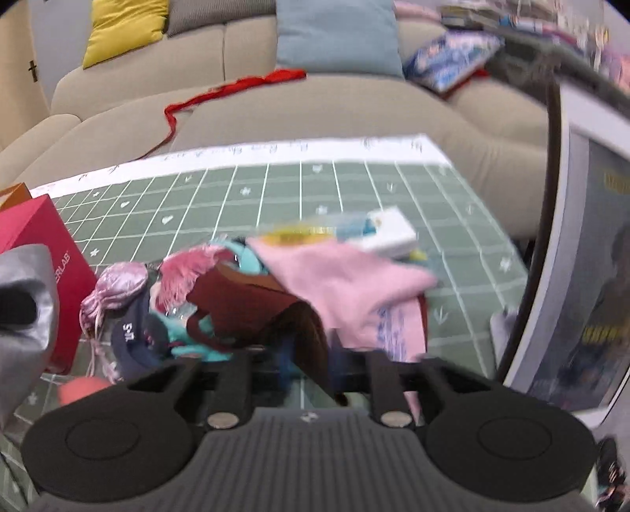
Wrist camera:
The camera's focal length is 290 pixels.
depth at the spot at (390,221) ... 23.4 centimetres
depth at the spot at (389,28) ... 74.3 centimetres
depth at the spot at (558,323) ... 10.4 centimetres
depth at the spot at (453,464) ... 4.3 centimetres
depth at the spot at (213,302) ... 15.9 centimetres
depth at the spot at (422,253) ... 22.2 centimetres
